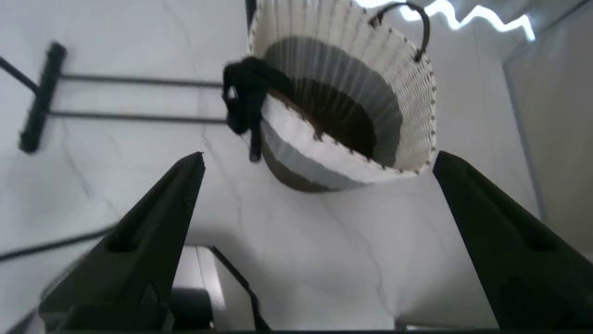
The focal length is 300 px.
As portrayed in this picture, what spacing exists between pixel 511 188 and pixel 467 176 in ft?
3.89

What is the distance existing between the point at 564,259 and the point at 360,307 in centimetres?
89.3

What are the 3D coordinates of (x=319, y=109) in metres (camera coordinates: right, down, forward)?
(0.083, -0.190, 0.990)

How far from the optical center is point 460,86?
1207mm

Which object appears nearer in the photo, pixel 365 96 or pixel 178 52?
pixel 365 96

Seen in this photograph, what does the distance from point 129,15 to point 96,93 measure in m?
0.34

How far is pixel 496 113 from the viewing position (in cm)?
119.6

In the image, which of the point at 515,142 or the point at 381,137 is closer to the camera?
the point at 381,137

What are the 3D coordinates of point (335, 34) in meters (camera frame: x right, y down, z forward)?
(0.109, -0.344, 0.775)

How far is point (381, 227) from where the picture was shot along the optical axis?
39.26 inches

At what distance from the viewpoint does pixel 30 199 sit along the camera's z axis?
90.6cm

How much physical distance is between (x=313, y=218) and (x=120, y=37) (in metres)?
0.97

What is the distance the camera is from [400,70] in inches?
28.58

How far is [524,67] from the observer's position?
1.17 metres

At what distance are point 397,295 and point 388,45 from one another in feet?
2.42

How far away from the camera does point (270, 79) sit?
20.98 inches

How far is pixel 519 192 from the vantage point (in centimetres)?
111.3

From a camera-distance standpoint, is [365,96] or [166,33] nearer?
[365,96]

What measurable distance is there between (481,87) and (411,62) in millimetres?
738

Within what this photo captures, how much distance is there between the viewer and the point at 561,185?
3.388 feet

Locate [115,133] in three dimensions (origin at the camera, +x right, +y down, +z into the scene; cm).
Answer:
(-59.7, -11.6, 99.7)
